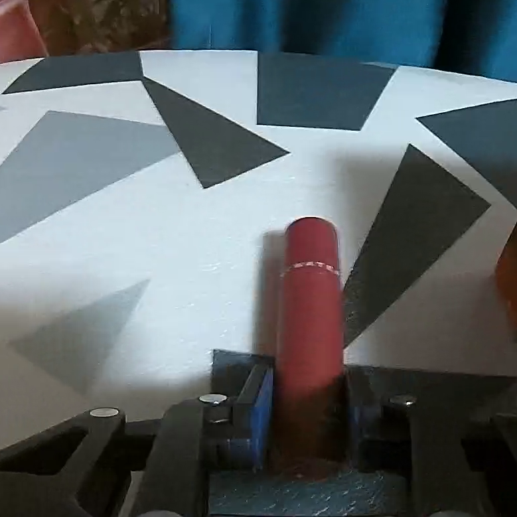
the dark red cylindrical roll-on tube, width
The width across the dark red cylindrical roll-on tube works out to 2.0 centimeters.
